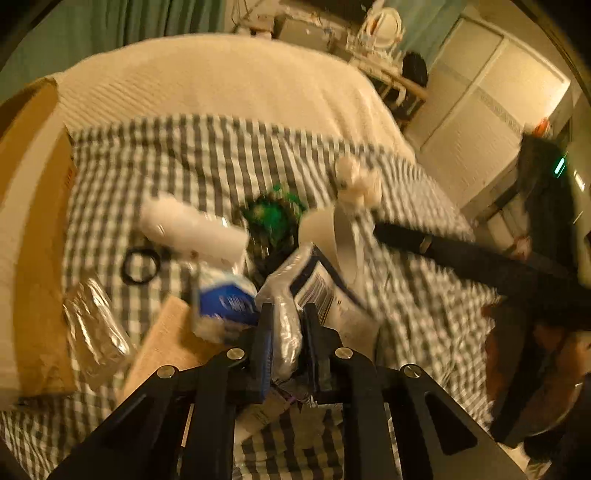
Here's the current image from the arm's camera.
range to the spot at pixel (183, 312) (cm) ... 14.1
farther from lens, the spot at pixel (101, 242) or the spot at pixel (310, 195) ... spot at pixel (310, 195)
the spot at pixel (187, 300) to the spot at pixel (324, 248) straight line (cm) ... 11.7
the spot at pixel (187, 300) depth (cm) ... 17.1
